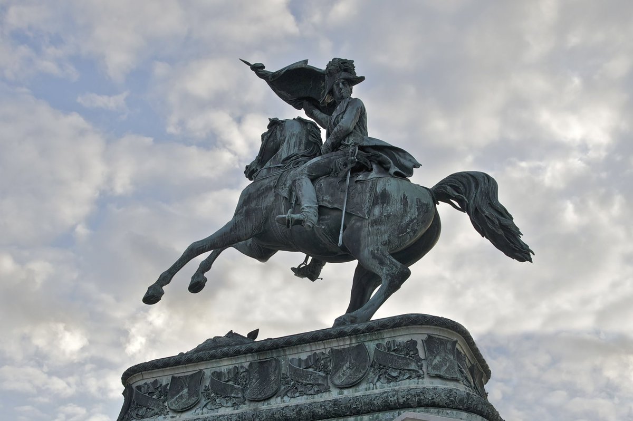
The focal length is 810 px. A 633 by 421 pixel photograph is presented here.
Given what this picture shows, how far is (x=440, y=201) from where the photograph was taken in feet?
36.2

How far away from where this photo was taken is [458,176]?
11.0m

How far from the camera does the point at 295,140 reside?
12172 mm

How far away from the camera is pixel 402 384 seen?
343 inches

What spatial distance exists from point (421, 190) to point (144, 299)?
4034 millimetres

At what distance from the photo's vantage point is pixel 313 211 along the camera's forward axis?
34.6 feet

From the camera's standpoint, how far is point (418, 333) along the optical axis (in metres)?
9.02

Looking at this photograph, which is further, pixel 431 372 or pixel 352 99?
pixel 352 99

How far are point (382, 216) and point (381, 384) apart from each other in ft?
7.93

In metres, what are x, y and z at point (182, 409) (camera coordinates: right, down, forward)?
(-1.61, 2.39, 9.73)

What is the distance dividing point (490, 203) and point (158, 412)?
502 centimetres

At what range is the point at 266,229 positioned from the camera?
11281mm

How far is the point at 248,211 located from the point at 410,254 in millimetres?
2324

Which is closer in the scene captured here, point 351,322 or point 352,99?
point 351,322

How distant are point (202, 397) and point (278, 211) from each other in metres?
2.78

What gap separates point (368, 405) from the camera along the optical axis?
857 cm

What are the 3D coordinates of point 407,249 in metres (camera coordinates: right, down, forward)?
(1.22, 0.53, 10.90)

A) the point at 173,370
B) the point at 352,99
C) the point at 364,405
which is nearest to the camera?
the point at 364,405

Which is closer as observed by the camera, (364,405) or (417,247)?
(364,405)

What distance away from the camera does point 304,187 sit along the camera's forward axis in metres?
10.9

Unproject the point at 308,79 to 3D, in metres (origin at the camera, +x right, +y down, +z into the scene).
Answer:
(-0.13, -2.07, 12.82)

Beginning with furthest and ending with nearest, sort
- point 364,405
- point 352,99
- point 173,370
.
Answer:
point 352,99 → point 173,370 → point 364,405

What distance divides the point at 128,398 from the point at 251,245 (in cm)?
294
